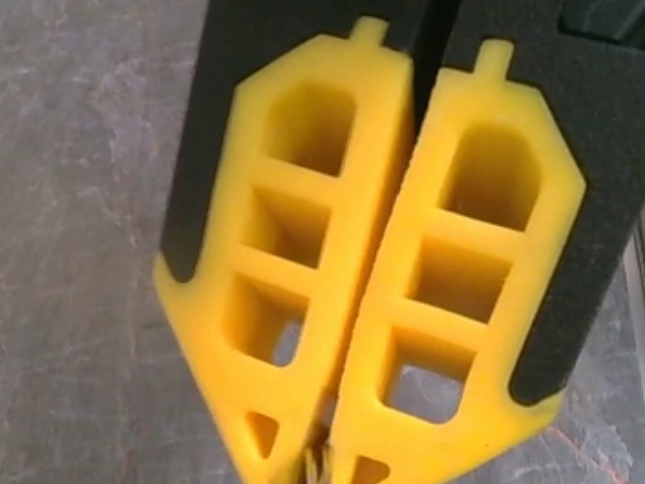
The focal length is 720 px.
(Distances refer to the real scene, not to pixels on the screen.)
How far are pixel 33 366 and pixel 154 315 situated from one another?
61mm

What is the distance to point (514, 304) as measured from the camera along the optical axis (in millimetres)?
82

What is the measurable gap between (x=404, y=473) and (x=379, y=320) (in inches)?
0.75

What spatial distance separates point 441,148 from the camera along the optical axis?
0.083 m

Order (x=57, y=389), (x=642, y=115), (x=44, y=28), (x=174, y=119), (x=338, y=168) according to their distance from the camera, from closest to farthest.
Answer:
1. (x=642, y=115)
2. (x=338, y=168)
3. (x=57, y=389)
4. (x=174, y=119)
5. (x=44, y=28)

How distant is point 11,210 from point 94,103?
96mm

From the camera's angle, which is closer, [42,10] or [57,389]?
[57,389]

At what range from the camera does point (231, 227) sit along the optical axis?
90 mm

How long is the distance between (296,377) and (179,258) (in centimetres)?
2.1

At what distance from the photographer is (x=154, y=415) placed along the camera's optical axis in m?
0.312

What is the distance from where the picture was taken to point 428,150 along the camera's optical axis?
0.084 meters

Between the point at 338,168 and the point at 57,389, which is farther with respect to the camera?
the point at 57,389

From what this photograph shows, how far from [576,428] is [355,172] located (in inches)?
10.22

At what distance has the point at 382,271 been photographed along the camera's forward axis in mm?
86

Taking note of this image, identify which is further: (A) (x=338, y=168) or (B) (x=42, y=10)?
(B) (x=42, y=10)

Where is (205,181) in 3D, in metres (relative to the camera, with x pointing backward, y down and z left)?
(-0.090, -0.007, 0.015)

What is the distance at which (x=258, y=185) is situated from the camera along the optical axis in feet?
0.291

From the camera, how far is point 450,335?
0.084 m

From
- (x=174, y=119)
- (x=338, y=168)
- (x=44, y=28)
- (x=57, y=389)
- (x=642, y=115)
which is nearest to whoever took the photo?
(x=642, y=115)

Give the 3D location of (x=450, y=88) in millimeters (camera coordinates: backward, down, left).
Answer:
(-83, -17, -14)

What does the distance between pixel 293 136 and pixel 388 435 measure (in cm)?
3.9

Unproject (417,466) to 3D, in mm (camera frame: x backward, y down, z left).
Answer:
(-85, 27, -12)

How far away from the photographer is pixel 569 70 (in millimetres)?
80
